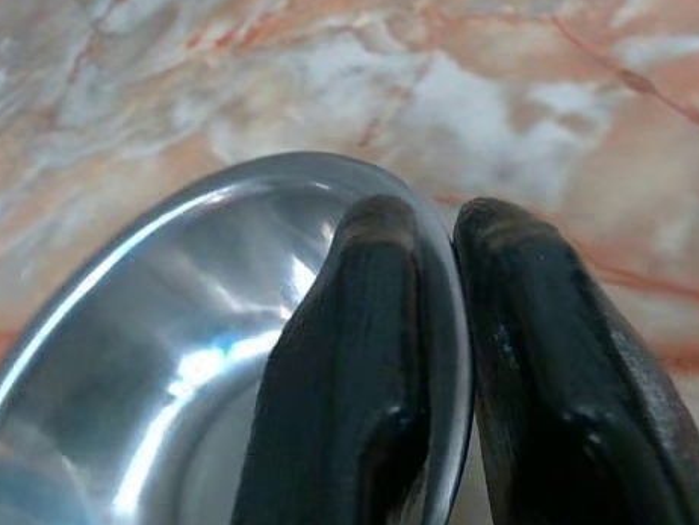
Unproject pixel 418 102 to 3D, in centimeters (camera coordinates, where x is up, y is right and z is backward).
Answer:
(5.6, 2.4, -20.9)

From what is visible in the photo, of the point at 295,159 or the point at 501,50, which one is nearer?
the point at 295,159

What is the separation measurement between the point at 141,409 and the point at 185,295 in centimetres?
3.3

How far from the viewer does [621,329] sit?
68mm

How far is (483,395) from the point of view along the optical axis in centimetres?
7.8

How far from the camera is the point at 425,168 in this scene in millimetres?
189

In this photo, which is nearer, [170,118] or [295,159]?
[295,159]

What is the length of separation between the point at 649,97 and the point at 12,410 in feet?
0.62

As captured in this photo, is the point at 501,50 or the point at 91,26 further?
the point at 91,26

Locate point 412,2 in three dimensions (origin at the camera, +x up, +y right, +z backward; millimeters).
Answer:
(107, 26, -246)

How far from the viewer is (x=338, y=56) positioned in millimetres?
247

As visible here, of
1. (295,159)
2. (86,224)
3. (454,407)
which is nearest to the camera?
(454,407)

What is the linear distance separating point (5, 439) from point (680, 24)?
0.22m

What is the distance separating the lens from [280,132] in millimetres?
235

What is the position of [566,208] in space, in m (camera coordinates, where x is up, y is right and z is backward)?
(0.014, 0.057, -0.159)

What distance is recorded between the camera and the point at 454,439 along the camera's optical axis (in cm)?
7.8

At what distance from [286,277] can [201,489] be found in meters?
0.06

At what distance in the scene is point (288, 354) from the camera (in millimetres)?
67

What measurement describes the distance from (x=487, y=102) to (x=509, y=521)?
14.9cm

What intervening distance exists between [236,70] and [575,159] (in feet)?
0.56

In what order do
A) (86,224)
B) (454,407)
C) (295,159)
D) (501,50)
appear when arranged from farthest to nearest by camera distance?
(86,224), (501,50), (295,159), (454,407)

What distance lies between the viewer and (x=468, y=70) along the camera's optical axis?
0.21 metres

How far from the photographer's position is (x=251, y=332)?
171 mm
